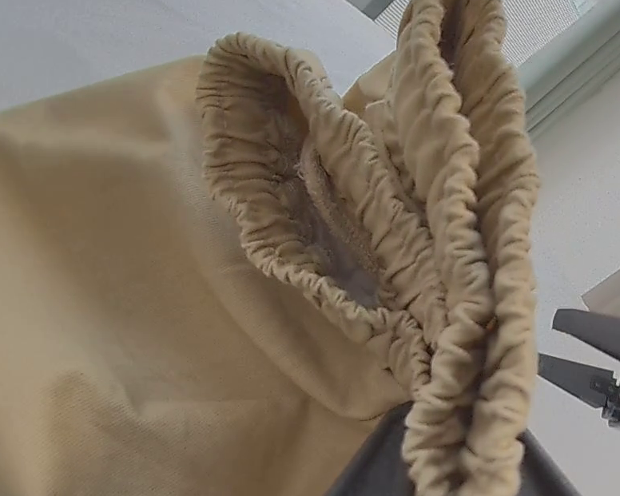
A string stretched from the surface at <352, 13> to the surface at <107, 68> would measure 95 cm.
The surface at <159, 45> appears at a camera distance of 34 cm.
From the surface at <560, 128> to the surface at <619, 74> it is 39 cm.
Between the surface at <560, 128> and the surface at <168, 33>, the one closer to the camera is the surface at <168, 33>.
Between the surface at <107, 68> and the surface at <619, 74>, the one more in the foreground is the surface at <107, 68>.
